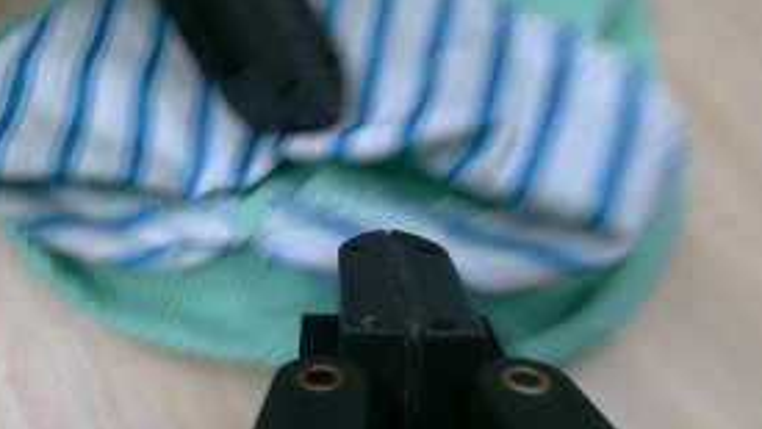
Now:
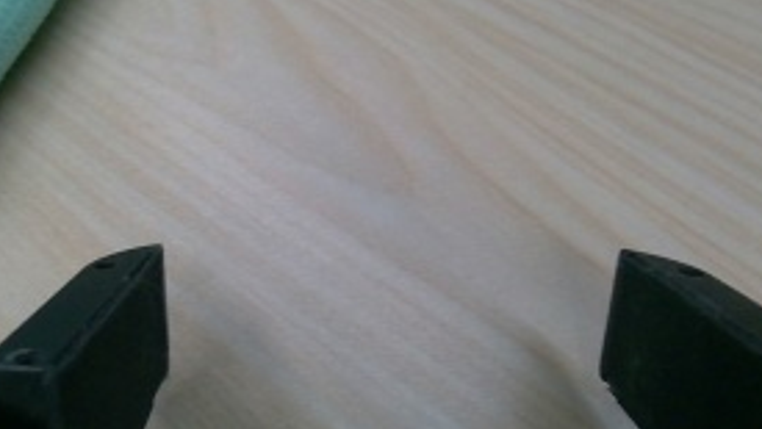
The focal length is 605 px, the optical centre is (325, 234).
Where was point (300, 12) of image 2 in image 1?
[724, 66]
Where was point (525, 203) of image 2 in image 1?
out of view
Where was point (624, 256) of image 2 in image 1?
on the gripper
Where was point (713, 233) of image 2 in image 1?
out of view
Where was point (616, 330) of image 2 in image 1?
on the gripper
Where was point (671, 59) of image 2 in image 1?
out of view
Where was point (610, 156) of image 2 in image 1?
out of view
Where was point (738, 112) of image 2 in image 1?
out of view
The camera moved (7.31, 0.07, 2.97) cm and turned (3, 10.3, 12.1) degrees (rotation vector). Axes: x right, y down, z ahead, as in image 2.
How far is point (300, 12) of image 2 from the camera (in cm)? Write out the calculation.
Match in image 1: (724, 66)
Lens distortion: small
Corrected for the turn = (724, 66) rotated by (-3, -10.3, -12.1) degrees = (544, 52)
Shift in x = 544 − 300 = 244 px
Pixels from centre = 544 − 325 = 219 px
Depth = (focal length × move right − pixels from centre × move ahead) ÷ shift = (605 × 7.31 − 219 × 2.97) ÷ 244 = (4422.55 − 650.43) ÷ 244 = 3772.12 ÷ 244 = 15.5 cm
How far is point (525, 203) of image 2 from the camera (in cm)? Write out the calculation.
Match in image 1: out of view, so can't triangulate
Estimated depth ≈ 12.9 cm
